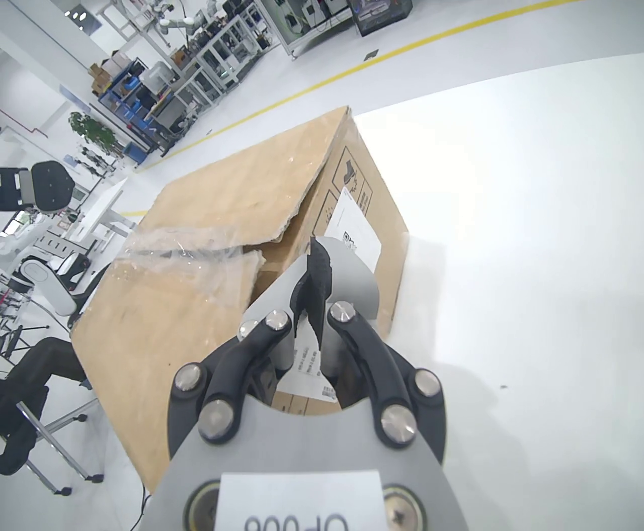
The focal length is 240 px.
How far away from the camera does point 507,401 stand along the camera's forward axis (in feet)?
0.538

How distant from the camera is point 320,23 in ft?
8.389

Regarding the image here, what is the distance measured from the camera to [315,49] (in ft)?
8.921

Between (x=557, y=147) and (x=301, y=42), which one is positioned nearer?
(x=557, y=147)

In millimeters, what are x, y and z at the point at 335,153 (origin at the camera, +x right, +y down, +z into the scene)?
(14, -69, 160)

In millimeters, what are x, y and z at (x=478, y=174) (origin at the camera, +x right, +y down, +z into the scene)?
(184, -91, 261)

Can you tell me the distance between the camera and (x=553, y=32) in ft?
3.410

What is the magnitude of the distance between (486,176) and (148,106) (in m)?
5.931

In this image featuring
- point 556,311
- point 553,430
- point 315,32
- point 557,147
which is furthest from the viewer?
point 315,32

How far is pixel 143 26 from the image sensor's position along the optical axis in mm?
3904

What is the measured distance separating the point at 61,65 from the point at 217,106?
9.770ft

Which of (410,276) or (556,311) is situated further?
(410,276)

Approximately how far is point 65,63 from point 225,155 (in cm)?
433.8

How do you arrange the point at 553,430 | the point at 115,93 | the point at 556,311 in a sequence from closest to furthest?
the point at 553,430, the point at 556,311, the point at 115,93

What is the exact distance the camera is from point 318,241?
113 millimetres

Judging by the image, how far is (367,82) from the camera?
173.3cm

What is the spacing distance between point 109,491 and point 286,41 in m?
4.296

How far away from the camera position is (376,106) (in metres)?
1.524

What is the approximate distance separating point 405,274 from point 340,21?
337.6 cm

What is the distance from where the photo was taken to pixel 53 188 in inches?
9.85

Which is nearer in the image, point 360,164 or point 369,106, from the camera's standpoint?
point 360,164

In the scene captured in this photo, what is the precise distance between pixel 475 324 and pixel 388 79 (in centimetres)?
193.9

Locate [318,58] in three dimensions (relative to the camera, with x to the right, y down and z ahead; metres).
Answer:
(0.050, -2.148, 2.531)
